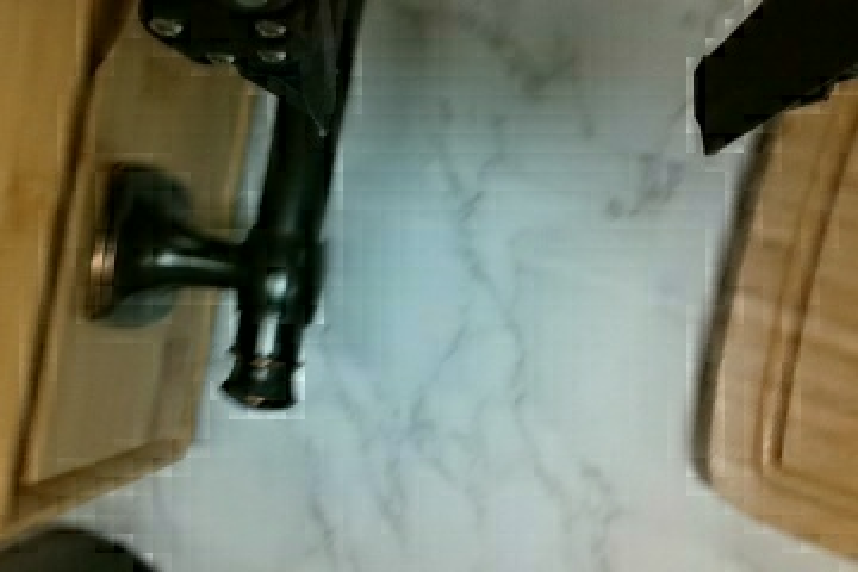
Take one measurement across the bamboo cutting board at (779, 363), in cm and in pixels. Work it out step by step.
True size ≈ 14.3 cm
Opposite edges: (779, 127), (779, 525)
Apparent size = 525 − 127 = 398 px
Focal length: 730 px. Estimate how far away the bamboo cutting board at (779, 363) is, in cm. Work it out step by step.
Depth = focal length × true size / apparent size = 730 × 14.3 / 398 = 26.2 cm
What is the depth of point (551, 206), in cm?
29.7
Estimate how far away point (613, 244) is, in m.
0.29
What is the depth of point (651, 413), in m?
0.29
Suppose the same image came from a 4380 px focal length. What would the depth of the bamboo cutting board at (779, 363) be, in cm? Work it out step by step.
Depth = focal length × true size / apparent size = 4380 × 14.3 / 398 = 157.4 cm
